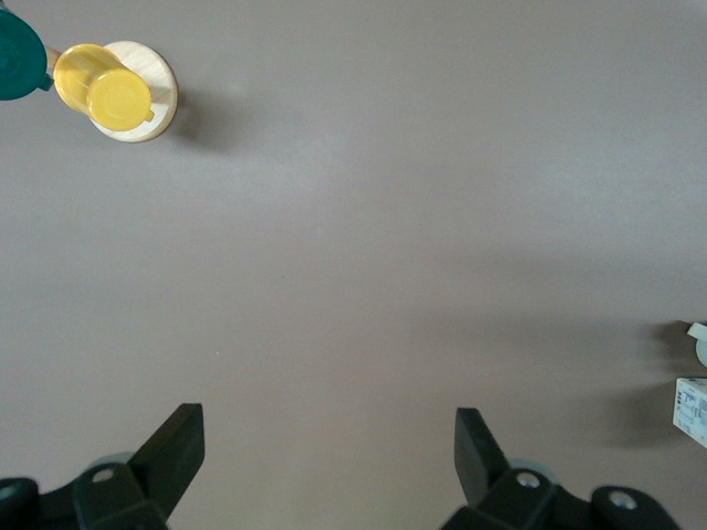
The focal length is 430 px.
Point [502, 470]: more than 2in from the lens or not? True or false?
True.
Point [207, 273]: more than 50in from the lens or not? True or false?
False.
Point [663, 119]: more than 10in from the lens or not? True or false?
True.
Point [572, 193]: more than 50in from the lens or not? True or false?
False.
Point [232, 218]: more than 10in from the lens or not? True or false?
True.
